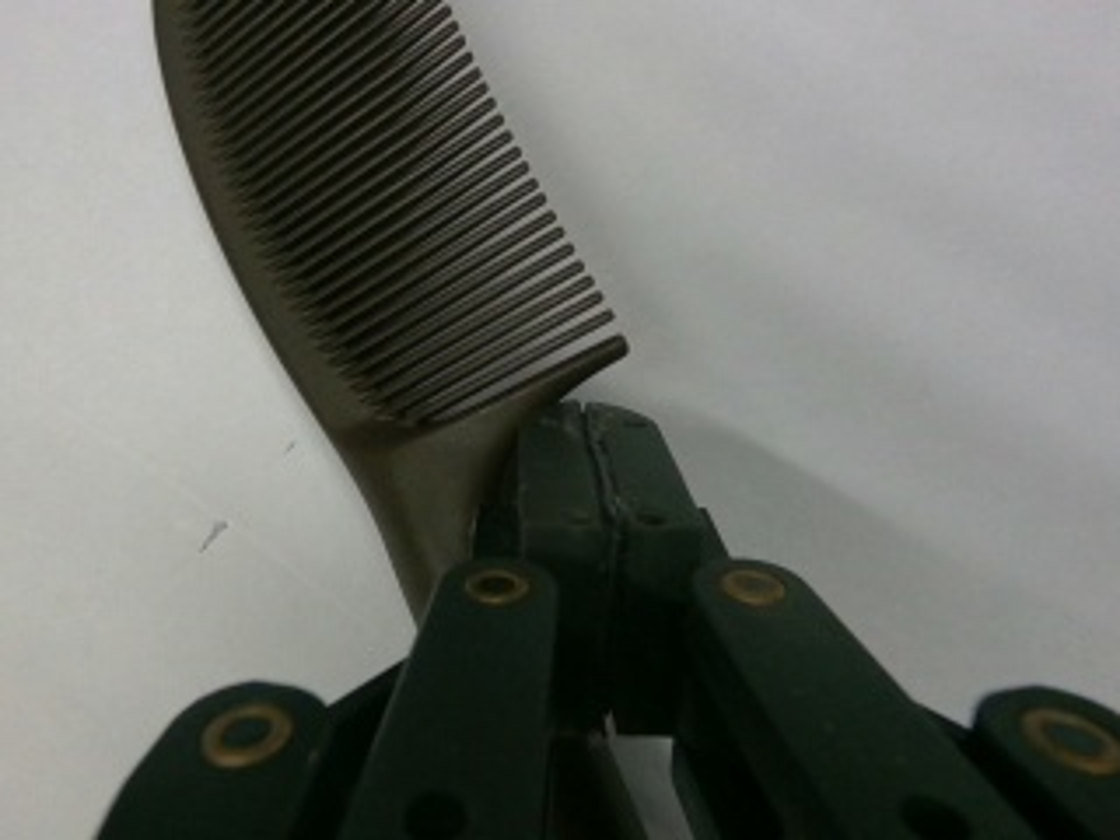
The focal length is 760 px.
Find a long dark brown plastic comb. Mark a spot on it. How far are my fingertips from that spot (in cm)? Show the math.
Where the fingertips would meet: at (576, 463), depth ~ 11.2 cm
Long dark brown plastic comb: at (432, 313), depth ~ 9.4 cm
Ahead = object depth - fingertip depth = 9.4 - 11.2 = -1.8 cm
Right of the fingertips ~ -1.9 cm
Down from the fingertips ~ -2.0 cm
Straight-line distance = sqrt(ahead**2 + right**2 + down**2) = sqrt((-1.8)**2 + (-1.9)**2 + (-2.0)**2) = 3.3 cm
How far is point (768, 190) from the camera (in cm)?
12.0
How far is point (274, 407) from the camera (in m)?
0.125
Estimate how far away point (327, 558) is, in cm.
12.1
